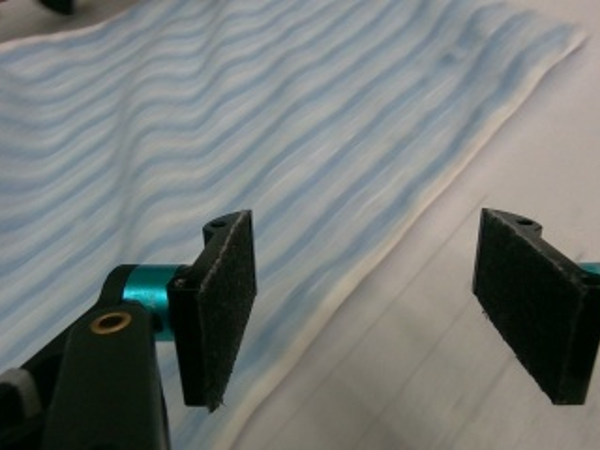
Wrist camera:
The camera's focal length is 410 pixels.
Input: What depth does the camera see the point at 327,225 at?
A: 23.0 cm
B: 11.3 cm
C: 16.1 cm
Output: C
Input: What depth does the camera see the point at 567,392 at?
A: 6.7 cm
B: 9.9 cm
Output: A
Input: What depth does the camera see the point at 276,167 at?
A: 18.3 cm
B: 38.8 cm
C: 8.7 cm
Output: A
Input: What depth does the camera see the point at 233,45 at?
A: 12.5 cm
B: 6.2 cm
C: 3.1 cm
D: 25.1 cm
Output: D
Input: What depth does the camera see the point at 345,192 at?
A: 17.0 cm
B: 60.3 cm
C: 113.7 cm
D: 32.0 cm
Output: A
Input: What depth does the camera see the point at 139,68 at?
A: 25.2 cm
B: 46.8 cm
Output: A
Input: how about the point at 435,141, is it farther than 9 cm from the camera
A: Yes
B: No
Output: A
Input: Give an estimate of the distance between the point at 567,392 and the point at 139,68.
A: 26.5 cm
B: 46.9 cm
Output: A
